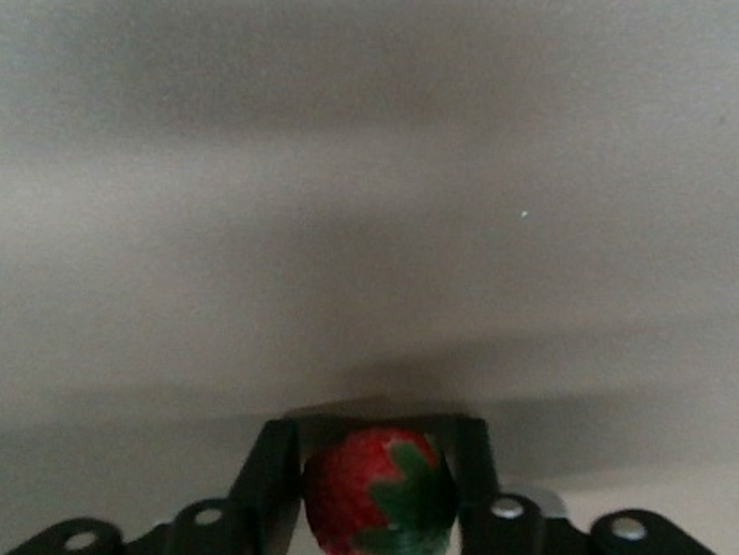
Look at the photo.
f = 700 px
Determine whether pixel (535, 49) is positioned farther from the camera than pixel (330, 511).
no
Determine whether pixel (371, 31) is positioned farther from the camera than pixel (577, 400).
no
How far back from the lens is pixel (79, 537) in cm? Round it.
11 cm
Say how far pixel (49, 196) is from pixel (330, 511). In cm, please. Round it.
8 cm
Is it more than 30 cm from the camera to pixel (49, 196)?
no
